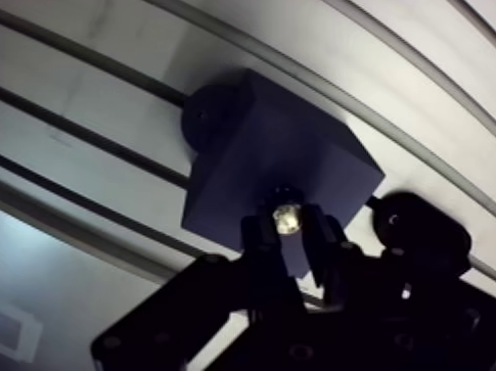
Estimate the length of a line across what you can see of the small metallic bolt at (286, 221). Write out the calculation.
Physical size ~ 1.4 cm
Endpoints: (286, 204), (286, 234)
Size in the image = 234 - 204 = 30 px
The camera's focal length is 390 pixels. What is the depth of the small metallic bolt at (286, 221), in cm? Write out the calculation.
Depth = focal length * physical size / size in the image = 390 * 1.4 / 30 = 18.2 cm
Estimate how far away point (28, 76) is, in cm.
22.7
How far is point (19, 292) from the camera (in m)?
0.302
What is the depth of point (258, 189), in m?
0.180
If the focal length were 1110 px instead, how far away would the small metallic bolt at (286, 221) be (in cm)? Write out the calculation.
Depth = focal length * physical size / size in the image = 1110 * 1.4 / 30 = 51.8 cm
